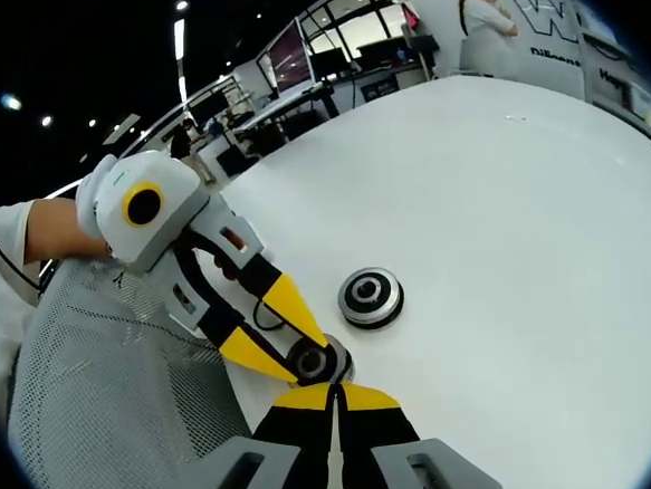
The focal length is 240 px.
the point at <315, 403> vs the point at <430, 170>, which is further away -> It's the point at <430, 170>.
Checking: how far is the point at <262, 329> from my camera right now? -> About 7.1 in from the camera.
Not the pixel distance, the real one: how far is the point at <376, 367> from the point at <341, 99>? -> The distance is about 87.2 in.
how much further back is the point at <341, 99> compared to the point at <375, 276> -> Estimated 66.7 in.
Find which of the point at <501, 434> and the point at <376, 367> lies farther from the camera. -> It would be the point at <376, 367>.
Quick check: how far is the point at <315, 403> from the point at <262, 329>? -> approx 4.6 in
